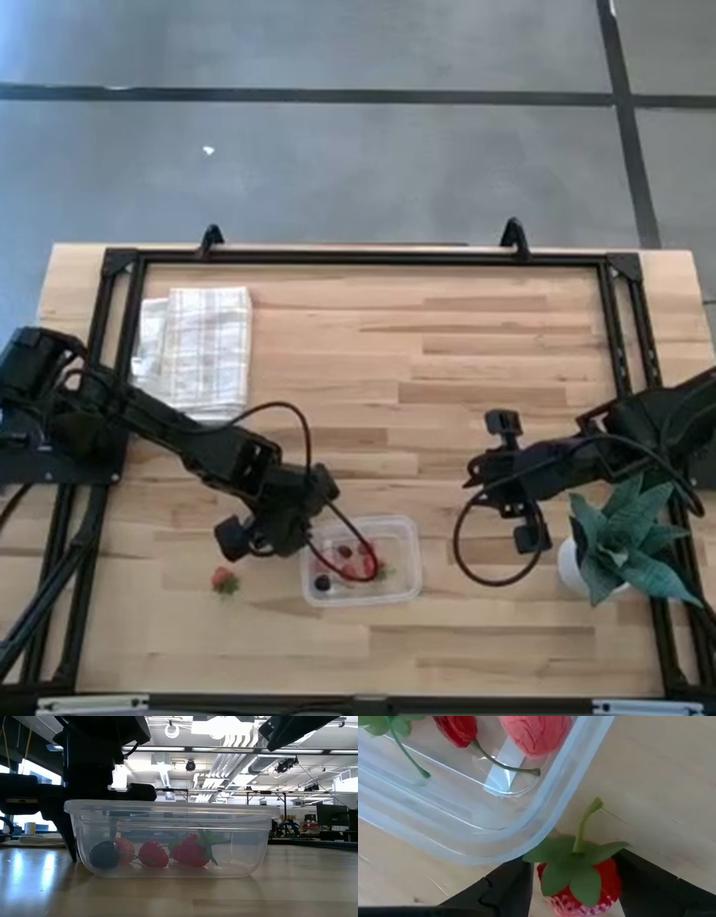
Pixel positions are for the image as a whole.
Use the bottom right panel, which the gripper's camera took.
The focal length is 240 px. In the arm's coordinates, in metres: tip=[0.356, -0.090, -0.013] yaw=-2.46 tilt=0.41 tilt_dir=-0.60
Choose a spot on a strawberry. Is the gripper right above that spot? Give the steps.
Strawberry: pixel (578, 882)
Where the gripper would land: (578, 860)
Error right in the picture ≈ 0.001 m
Error up in the picture ≈ -0.006 m
Picture right, in the arm's axes = (cos(yaw), sin(yaw)) = (cos(-2.46), sin(-2.46)) = (-0.777, -0.630)
Picture up, in the arm's axes = (-sin(yaw), cos(yaw)) = (0.630, -0.777)
Move = error right × picture right + error up × picture up = 0.001 × (-0.777, -0.630) + (-0.006) × (0.630, -0.777) = (-0.005, 0.004) m
Target = tip + move = (0.356, -0.090) + (-0.005, 0.004) = (0.351, -0.086) m
Length of the move = √((-0.005)² + 0.004²) = 0.006 m
Lined up (within 0.02 m)? 0.006 < 0.02, so yes
